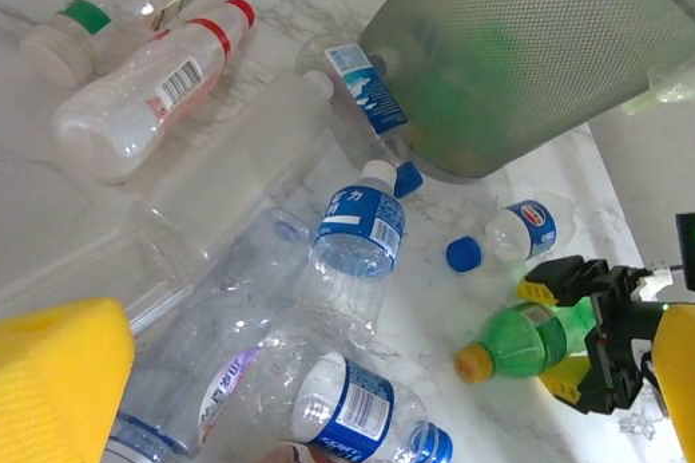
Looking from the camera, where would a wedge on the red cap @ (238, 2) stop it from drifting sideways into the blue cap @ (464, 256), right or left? right
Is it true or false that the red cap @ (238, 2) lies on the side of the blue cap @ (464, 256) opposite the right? true
